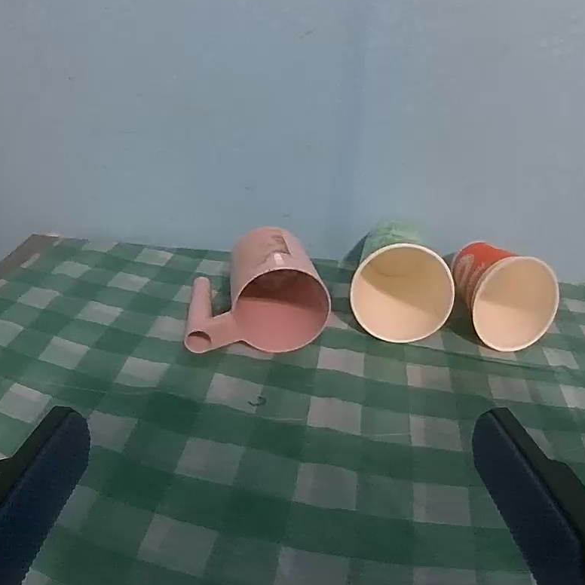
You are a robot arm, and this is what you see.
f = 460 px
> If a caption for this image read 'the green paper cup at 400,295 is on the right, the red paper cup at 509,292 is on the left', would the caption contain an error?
Yes.
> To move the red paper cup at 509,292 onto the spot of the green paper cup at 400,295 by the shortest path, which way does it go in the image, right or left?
Left.
